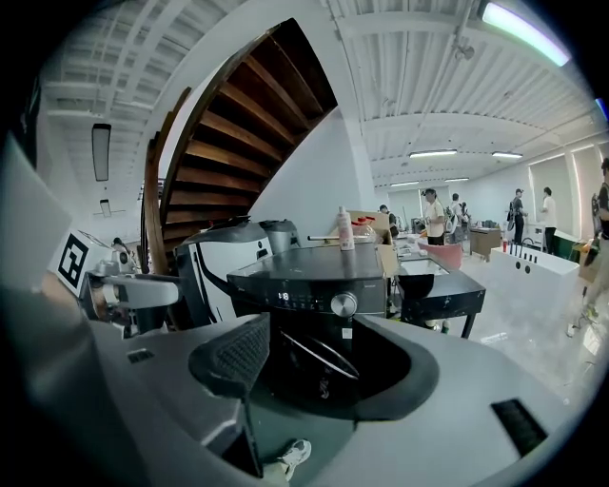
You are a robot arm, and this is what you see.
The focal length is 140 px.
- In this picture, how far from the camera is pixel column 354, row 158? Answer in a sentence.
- Seen from the camera, pixel column 354, row 158 lies at a depth of 1.571 meters.
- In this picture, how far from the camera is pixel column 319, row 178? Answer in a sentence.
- Seen from the camera, pixel column 319, row 178 lies at a depth of 1.743 meters.
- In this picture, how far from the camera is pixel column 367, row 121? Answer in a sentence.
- Seen from the camera, pixel column 367, row 121 lies at a depth of 1.830 meters.
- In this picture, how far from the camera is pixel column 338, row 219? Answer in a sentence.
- Seen from the camera, pixel column 338, row 219 lies at a depth of 0.686 meters.
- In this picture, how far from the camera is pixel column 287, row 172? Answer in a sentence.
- Seen from the camera, pixel column 287, row 172 lies at a depth of 1.840 meters.
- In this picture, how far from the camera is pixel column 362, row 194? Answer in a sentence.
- Seen from the camera, pixel column 362, row 194 lies at a depth of 1.670 meters.
